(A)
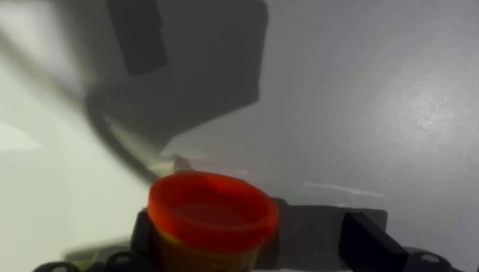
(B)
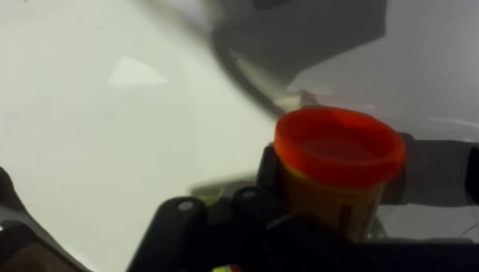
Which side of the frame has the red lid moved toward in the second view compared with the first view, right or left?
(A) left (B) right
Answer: (B) right
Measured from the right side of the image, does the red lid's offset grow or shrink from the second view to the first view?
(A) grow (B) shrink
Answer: (A) grow
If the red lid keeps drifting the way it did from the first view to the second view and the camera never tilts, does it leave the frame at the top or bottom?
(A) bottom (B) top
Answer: (B) top
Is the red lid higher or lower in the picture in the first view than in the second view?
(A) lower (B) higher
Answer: (A) lower
